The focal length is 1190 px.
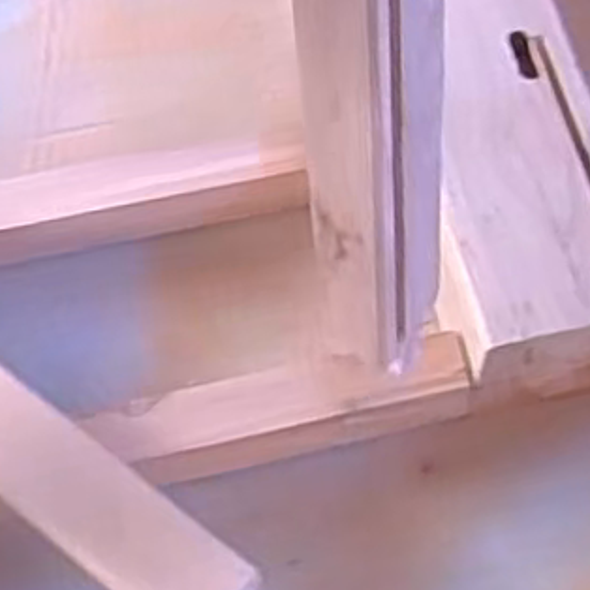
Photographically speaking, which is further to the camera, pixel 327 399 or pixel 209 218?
pixel 209 218

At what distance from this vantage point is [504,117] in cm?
73.7

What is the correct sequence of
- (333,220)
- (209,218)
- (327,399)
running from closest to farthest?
1. (333,220)
2. (327,399)
3. (209,218)

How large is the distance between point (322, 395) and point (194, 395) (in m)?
0.076

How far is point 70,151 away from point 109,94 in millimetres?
66

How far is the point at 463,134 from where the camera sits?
2.406 feet

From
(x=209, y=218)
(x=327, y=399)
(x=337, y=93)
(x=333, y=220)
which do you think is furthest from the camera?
(x=209, y=218)

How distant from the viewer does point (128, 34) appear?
0.911 metres

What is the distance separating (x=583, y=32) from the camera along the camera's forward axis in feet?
3.021

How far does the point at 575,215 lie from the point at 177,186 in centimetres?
25.8

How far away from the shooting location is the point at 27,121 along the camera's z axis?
2.884 feet

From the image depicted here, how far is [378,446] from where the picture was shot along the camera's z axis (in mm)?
775

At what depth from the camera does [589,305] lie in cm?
68.0

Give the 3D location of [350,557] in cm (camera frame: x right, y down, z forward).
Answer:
(3.4, 15.5, 74.0)

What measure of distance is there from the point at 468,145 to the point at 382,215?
0.238 m

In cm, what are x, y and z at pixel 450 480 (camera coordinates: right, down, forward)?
(9.6, 11.3, 75.4)

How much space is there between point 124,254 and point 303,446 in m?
0.187

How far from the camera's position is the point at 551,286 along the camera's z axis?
68.5 cm

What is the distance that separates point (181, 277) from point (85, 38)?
0.710 ft

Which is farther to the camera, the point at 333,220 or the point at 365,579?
the point at 365,579

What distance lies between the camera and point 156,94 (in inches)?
34.73

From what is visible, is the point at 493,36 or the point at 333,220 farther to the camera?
the point at 493,36

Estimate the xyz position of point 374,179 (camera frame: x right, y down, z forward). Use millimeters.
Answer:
(33, -48, 493)
